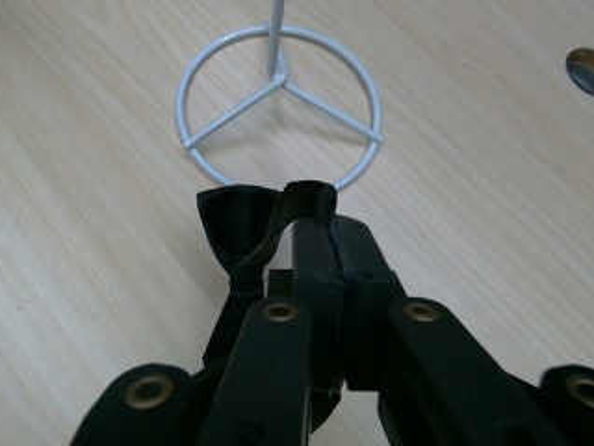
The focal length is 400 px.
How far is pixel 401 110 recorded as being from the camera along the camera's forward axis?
0.946 feet

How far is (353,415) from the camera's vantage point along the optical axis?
212 millimetres

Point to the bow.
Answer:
(236, 227)

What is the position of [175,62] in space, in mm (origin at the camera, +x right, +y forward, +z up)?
(-84, 277, 111)

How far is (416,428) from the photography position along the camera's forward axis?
0.06 metres

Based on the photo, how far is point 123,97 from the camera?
26.1 centimetres

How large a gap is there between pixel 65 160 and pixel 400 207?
8.19 inches

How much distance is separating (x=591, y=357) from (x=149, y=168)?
29.1 centimetres

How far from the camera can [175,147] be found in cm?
25.3

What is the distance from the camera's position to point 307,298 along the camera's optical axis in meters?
0.08

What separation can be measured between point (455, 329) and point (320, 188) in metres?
0.08

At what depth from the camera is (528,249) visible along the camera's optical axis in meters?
0.26

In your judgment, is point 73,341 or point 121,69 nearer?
point 73,341

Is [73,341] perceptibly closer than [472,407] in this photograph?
No

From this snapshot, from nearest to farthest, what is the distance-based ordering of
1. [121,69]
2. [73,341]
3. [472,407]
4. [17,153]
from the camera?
[472,407] < [73,341] < [17,153] < [121,69]

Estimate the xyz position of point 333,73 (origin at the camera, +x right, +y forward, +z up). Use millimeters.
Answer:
(26, 292, 108)

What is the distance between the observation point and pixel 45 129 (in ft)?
0.81

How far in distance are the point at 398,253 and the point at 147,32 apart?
0.754ft
